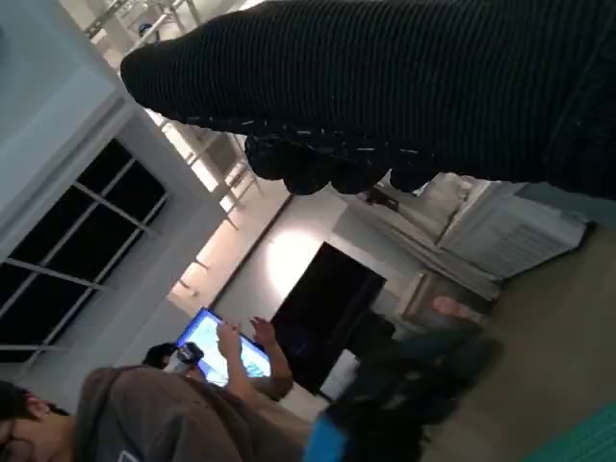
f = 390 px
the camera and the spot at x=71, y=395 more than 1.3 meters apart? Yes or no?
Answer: Yes
